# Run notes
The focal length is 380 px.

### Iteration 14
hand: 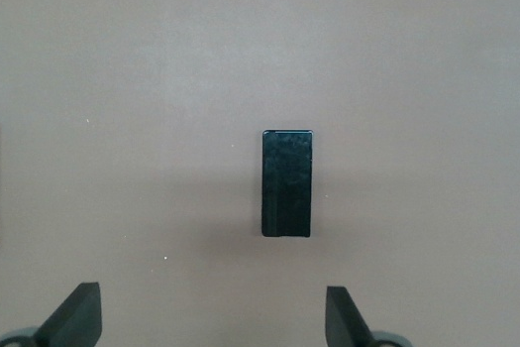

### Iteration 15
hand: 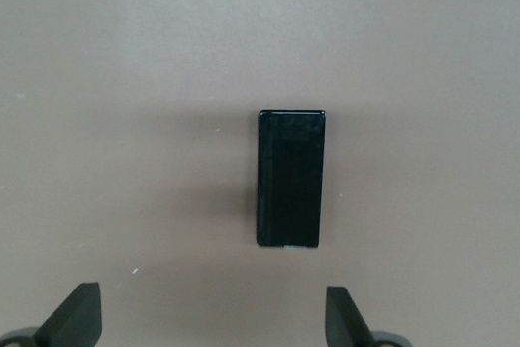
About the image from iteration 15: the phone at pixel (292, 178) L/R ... right
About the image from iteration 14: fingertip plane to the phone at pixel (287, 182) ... 384 mm
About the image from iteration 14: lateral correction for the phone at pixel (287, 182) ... right
